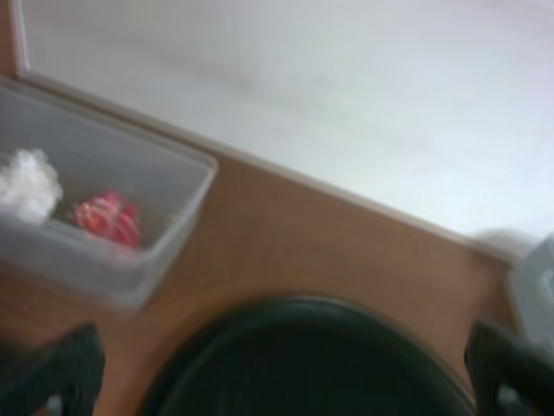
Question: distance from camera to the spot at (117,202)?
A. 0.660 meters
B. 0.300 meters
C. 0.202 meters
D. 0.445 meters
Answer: D.

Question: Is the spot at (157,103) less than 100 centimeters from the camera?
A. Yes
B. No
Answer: A.

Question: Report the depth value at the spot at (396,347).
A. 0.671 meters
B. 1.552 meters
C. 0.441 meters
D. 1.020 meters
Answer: C.

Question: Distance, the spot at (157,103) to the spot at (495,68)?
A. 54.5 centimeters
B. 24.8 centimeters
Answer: A.

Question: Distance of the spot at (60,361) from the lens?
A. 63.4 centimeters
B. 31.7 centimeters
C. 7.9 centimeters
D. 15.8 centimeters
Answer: C.

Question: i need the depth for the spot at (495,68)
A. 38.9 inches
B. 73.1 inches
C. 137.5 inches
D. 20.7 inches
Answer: D.

